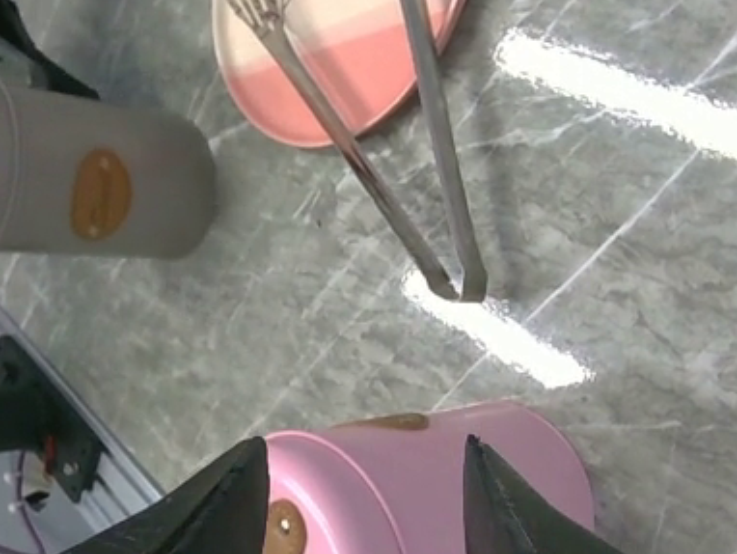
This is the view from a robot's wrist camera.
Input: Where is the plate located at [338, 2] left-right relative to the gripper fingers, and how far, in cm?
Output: 2.7 centimetres to the left
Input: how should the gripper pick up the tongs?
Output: Close gently around the arms near the joined end, since that part hangs clear of the dish, and lift slowly so they don't spring or slip.
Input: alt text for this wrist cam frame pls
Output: Overhead view of a grey marble-patterned surface with metal tongs on a plate, a grey container and a pink container near the gripper.
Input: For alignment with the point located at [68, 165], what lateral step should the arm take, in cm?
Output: 19.0 centimetres to the left
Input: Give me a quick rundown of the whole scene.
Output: The camera looks down on a grey marbled surface with white veins and bright light reflections. Metal tongs rest across a pink and cream plate at the top, with a grey container bearing a brown oval patch on the left. Two dark gripper fingers reach in from the bottom over a pink container, and some metal framing shows at the lower left.
